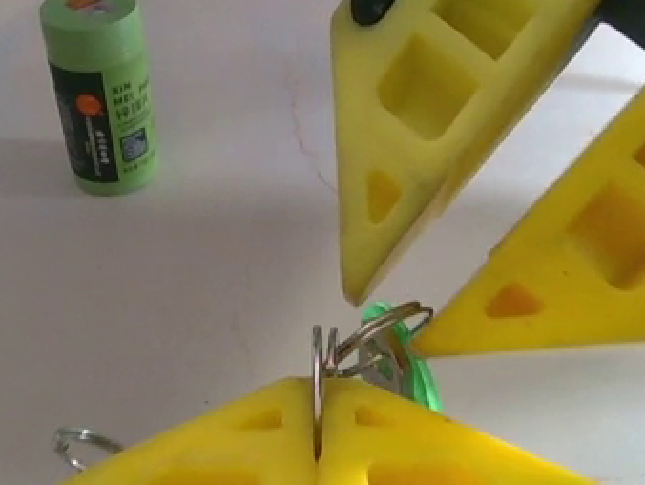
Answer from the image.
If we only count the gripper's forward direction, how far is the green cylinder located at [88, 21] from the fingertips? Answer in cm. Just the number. 28.7
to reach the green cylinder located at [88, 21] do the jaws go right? no
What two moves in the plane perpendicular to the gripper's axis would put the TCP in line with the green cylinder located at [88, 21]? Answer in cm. left 11.1; down 3.5
